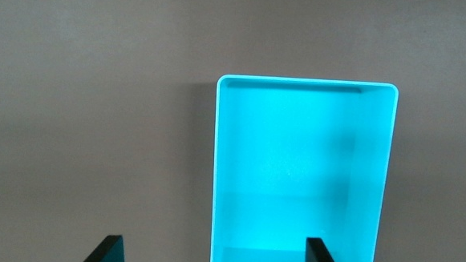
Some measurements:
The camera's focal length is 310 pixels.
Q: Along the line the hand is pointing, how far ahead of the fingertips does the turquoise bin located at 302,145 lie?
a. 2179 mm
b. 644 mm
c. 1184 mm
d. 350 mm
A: d
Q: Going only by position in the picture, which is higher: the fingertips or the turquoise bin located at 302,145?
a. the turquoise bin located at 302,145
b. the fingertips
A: a
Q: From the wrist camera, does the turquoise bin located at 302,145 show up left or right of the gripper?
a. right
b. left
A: a
